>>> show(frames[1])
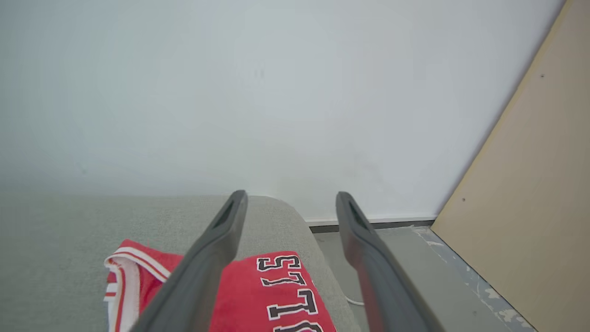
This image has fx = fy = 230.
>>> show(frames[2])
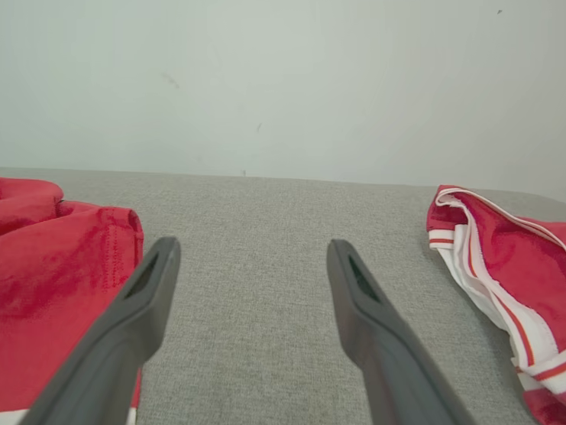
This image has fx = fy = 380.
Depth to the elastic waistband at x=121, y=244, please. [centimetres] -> about 25.0 cm
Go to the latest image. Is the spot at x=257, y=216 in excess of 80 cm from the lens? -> no
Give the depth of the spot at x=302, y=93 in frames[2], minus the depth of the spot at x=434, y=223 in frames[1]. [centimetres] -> -36.2 cm
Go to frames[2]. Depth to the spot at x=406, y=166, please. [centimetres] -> about 71.5 cm
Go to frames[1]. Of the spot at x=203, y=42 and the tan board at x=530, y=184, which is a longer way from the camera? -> the tan board at x=530, y=184
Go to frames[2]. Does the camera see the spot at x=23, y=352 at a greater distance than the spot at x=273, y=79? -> no
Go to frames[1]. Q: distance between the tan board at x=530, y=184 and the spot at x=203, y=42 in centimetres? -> about 105.6 cm
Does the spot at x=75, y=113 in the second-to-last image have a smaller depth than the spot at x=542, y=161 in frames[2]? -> yes
